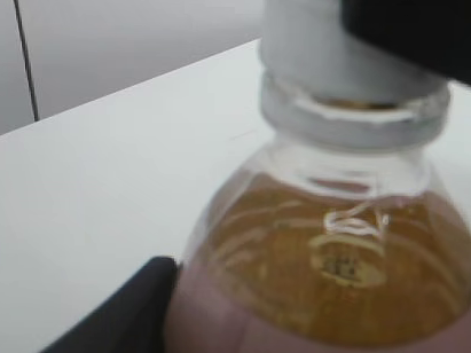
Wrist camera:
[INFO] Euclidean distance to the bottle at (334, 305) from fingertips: 3.6 cm
